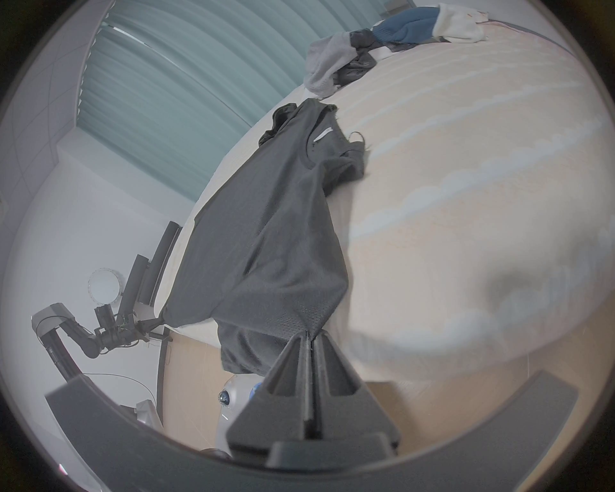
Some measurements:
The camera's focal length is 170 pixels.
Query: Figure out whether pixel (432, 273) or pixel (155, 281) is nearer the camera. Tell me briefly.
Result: I'd say pixel (432, 273).
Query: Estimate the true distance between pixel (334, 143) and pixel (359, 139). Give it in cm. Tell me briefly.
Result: Looks like 3.0 centimetres.
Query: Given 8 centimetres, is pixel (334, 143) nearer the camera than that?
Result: Nope
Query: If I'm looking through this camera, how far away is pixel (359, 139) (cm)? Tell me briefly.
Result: The depth is 15.9 centimetres.
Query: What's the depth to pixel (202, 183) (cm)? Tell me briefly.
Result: Around 200.9 centimetres.
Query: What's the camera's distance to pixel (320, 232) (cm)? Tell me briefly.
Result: It's roughly 11.5 centimetres from the lens.
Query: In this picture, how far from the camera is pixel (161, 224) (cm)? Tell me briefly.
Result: 187.0 centimetres or so.
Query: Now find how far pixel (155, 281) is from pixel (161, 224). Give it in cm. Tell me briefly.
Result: Just about 82.9 centimetres.
